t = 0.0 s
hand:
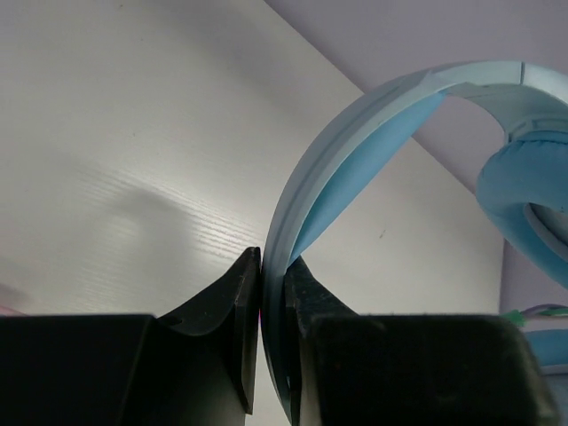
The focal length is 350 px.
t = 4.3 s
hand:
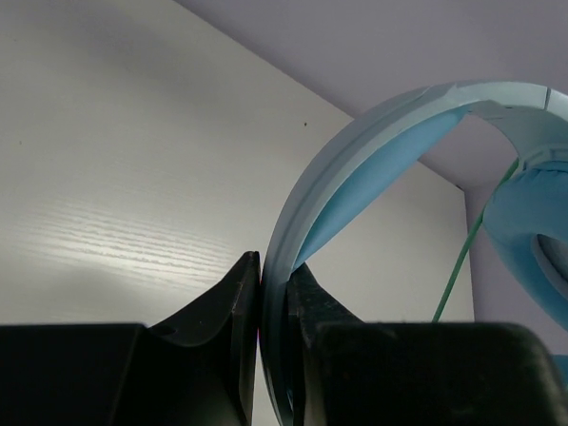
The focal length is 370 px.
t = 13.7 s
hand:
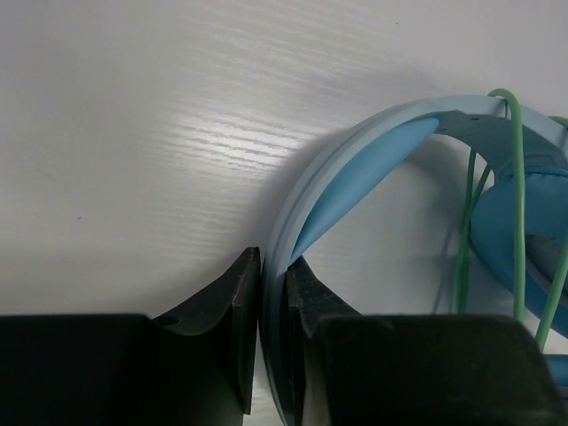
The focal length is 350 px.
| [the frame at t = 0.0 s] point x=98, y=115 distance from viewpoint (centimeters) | 28.7 |
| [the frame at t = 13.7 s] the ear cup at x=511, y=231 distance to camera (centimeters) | 16.9 |
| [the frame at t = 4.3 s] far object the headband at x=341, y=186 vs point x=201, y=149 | point x=201, y=149 |
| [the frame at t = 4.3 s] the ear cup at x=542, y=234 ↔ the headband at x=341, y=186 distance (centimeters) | 10.7 |
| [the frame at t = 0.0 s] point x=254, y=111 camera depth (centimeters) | 38.8 |
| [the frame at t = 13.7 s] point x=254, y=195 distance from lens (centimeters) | 15.7 |
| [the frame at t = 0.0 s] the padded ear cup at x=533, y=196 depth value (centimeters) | 15.1 |
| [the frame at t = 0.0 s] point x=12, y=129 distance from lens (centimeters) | 25.0 |
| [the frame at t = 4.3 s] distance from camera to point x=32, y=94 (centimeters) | 31.4 |
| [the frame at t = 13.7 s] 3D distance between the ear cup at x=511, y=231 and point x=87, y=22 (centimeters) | 20.8 |
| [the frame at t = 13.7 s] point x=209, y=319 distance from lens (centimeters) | 7.5 |
